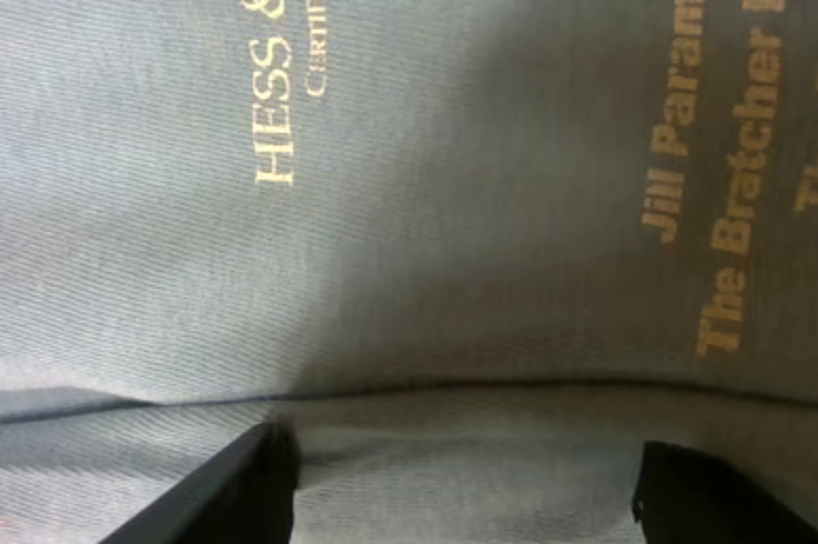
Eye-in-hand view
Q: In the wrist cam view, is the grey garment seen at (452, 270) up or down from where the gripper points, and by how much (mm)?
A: up: 24
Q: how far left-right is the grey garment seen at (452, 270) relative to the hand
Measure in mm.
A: left: 2
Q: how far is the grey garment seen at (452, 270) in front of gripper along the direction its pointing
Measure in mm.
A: 12
